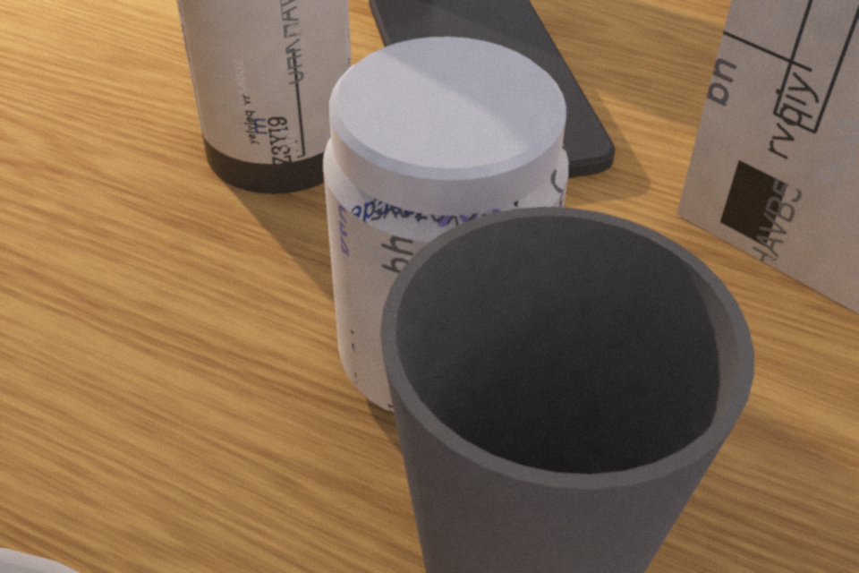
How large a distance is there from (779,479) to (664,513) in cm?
12.1

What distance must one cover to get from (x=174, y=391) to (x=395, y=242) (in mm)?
107

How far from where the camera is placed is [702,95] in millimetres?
428

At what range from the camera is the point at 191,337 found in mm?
328

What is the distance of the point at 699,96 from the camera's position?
1.402 ft

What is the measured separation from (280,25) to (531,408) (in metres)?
0.16

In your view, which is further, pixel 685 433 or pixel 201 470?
pixel 201 470

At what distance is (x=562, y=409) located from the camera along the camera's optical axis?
0.834 feet

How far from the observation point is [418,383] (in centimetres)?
22.0

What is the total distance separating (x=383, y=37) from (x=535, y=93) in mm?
207

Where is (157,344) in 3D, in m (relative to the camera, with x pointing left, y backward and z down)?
(0.090, -0.326, 0.019)

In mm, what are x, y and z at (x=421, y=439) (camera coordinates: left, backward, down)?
(1, -182, 28)

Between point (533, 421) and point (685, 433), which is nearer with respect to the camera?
point (685, 433)

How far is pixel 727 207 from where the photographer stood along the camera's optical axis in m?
0.35

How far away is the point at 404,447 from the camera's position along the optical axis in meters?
0.20

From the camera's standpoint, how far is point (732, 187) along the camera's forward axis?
0.35m

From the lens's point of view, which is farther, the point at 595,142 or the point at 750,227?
the point at 595,142
